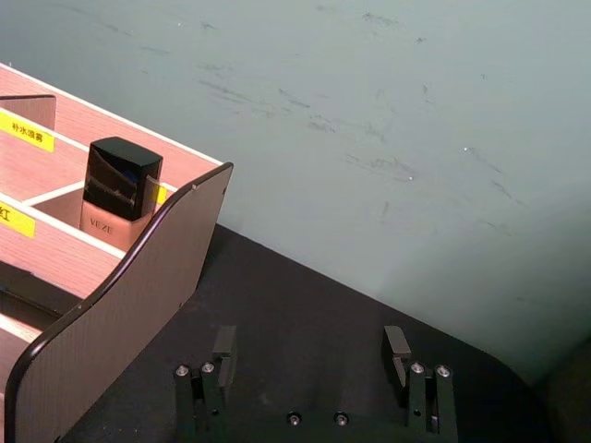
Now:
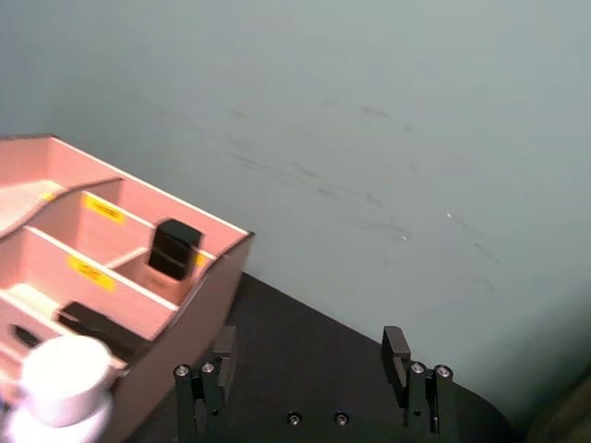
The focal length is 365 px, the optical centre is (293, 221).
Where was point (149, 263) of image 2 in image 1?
[85, 198]
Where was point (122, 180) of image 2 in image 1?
[52, 97]
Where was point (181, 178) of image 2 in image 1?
[140, 114]
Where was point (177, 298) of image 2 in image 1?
[127, 243]
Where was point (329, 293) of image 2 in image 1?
[321, 247]
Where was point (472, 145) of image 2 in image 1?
[498, 58]
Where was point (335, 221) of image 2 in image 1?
[329, 161]
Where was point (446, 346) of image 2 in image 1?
[454, 302]
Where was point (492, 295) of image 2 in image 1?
[510, 243]
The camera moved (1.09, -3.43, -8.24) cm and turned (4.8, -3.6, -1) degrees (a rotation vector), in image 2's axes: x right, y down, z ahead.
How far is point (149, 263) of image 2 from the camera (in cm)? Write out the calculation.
Same point in image 1: (85, 198)
Lens distortion: small
With the camera's turn undone = (85, 198) rotated by (-4.8, 3.6, 1) degrees = (115, 226)
Shift in y = 226 - 263 = -37 px
Pixels from centre = 226 - 221 = 5 px
Depth = (focal length * move down - pixels from centre * move ahead) / shift = (365 * (-3.43) - 5 * (-8.24)) / (-37) = (-1251.95 - (-41.2)) / (-37) = -1210.75 / (-37) = 32.7 cm
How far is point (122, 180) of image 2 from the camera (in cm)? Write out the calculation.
Same point in image 1: (52, 97)
Lens distortion: small
With the camera's turn undone = (52, 97) rotated by (-4.8, 3.6, 1) degrees = (91, 130)
Shift in y = 130 - 180 = -50 px
Pixels from centre = 130 - 221 = -91 px
Depth = (focal length * move down - pixels from centre * move ahead) / shift = (365 * (-3.43) - (-91) * (-8.24)) / (-50) = (-1251.95 - 749.84) / (-50) = -2001.79 / (-50) = 40.0 cm
